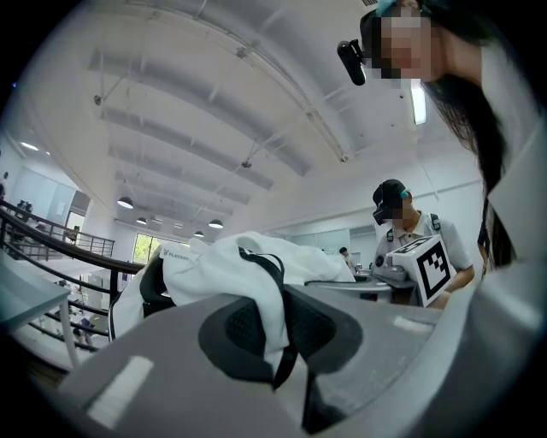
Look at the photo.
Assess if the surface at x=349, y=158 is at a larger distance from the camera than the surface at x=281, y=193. no
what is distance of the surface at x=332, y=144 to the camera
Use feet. Roughly 7.3 ft from the viewpoint.
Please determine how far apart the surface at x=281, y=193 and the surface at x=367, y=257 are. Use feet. It comes to 11.3 ft.
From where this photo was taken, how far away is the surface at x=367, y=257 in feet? 11.8 ft, roughly.
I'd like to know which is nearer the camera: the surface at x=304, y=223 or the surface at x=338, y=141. The surface at x=338, y=141, I think.
